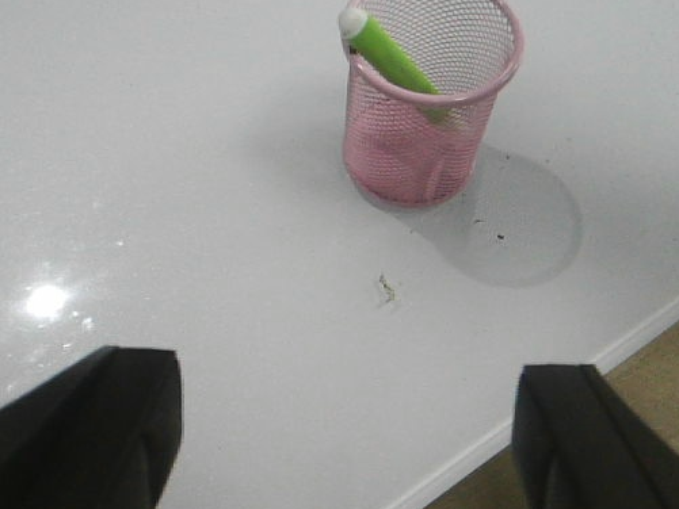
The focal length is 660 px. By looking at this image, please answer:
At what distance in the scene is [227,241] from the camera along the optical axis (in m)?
0.377

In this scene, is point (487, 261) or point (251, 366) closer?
point (251, 366)

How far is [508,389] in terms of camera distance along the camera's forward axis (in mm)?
342

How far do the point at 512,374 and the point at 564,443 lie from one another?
0.878 ft

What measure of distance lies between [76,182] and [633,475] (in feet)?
1.217

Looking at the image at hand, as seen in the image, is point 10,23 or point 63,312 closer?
point 63,312

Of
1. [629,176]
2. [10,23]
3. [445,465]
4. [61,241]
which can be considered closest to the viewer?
[445,465]

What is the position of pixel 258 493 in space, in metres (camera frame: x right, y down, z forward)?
(-0.038, 0.113, 0.317)

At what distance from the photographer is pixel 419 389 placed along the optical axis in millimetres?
341

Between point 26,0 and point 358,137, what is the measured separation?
26.5 cm

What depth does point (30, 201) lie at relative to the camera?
38.6 centimetres

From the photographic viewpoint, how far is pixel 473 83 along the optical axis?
36.0 centimetres

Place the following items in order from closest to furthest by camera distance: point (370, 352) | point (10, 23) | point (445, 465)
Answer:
point (445, 465) → point (370, 352) → point (10, 23)

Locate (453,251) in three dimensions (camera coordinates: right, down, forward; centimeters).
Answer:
(6.5, -0.2, 37.8)

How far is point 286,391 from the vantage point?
13.34 inches

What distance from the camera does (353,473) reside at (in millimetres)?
322

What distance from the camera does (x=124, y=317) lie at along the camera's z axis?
35.5 centimetres

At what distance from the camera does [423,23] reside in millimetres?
362

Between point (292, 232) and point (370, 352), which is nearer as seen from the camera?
point (370, 352)

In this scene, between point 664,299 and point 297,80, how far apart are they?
0.259 metres

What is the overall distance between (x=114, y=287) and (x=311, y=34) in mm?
215

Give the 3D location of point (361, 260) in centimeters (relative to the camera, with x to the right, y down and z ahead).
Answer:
(1.2, 0.3, 37.4)

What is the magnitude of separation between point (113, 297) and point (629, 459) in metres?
0.318
